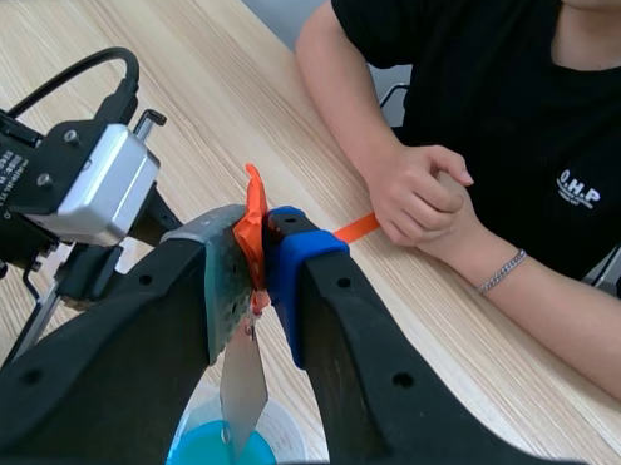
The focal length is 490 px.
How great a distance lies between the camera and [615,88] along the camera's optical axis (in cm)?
47.7

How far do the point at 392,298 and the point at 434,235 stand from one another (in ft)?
0.26

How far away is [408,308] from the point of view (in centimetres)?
51.0

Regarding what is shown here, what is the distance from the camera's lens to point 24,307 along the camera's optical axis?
1.319 ft

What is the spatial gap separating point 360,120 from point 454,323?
25.7 cm

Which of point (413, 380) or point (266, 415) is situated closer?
point (413, 380)

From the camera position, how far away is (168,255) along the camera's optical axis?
96 mm

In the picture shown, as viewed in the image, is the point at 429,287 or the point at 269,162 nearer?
the point at 429,287

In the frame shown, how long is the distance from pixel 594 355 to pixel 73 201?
50.9 centimetres

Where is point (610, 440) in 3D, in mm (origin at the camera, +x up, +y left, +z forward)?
(-205, -294, 486)

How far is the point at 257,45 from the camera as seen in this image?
69.7cm

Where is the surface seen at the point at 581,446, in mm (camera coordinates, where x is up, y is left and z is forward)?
(-205, -259, 473)

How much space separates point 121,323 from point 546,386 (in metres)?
0.53

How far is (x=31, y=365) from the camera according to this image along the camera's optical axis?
0.07 metres

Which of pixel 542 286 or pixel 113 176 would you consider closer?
pixel 113 176

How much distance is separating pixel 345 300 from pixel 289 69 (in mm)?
648

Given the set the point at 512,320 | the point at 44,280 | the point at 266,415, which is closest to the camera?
the point at 266,415

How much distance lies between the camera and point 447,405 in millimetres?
63

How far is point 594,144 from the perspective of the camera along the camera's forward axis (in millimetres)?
512

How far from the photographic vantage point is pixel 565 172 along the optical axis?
543mm

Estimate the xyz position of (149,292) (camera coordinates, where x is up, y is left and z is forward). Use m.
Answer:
(-0.010, 0.027, 0.083)

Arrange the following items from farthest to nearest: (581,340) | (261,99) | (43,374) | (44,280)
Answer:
(261,99) > (581,340) > (44,280) > (43,374)

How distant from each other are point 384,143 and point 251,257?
0.47 metres
